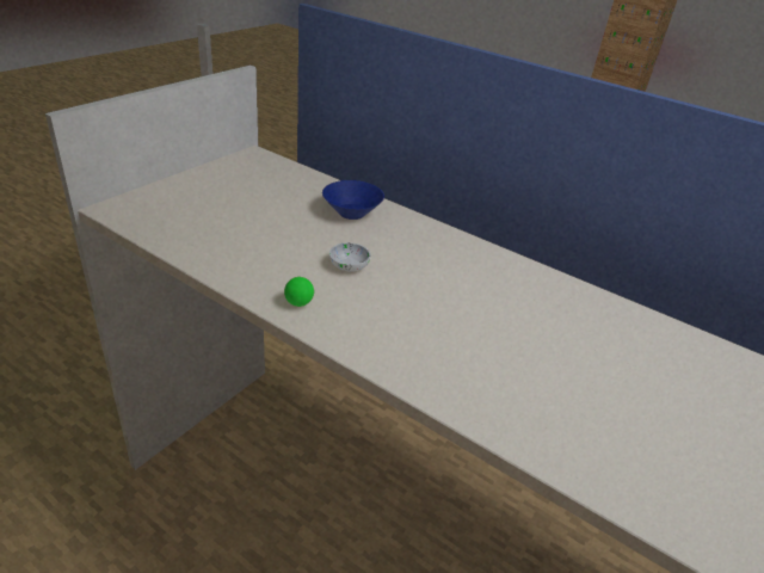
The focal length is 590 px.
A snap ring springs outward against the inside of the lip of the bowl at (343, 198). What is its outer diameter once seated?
0.145 m
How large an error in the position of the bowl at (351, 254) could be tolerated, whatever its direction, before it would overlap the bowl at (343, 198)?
0.114 m
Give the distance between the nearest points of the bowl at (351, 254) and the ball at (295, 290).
0.096 m
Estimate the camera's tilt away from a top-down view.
54°
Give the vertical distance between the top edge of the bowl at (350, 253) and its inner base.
0.027 m
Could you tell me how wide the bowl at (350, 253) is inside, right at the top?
0.080 m
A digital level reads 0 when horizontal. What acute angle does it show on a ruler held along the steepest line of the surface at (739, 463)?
0°
